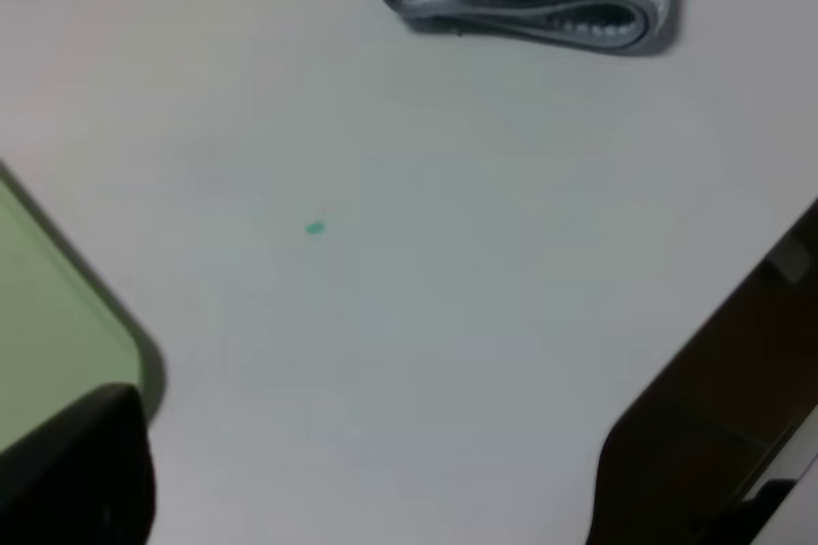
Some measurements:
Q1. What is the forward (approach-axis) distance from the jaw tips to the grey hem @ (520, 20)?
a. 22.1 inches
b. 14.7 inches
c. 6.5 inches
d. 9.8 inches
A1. b. 14.7 inches

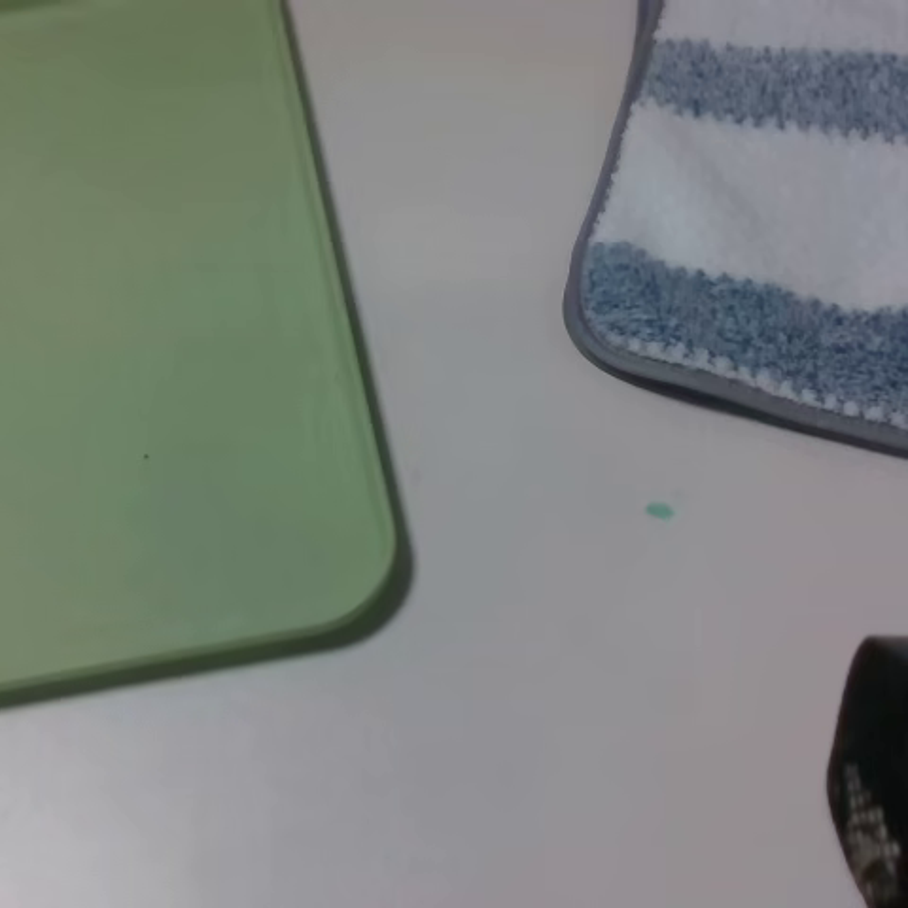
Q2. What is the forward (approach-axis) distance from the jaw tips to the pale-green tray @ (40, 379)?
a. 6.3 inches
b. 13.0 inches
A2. b. 13.0 inches

